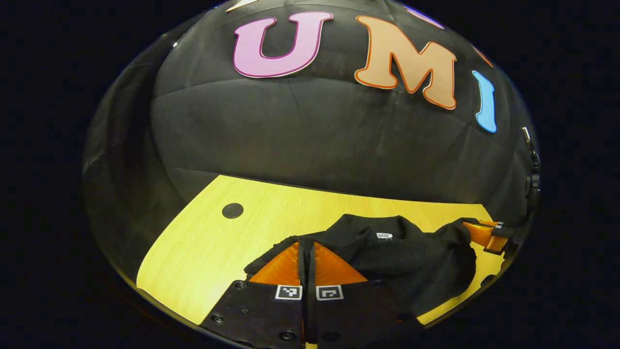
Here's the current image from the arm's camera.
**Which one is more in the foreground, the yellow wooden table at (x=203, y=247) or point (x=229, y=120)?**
yellow wooden table at (x=203, y=247)

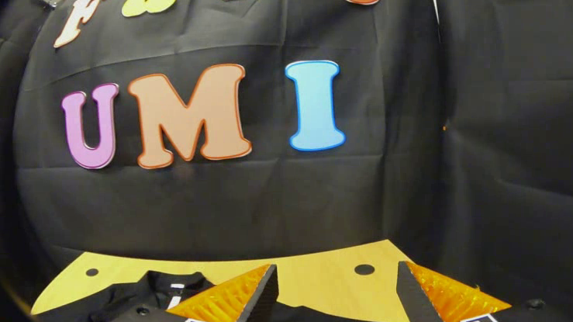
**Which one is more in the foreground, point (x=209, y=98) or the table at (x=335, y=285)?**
table at (x=335, y=285)

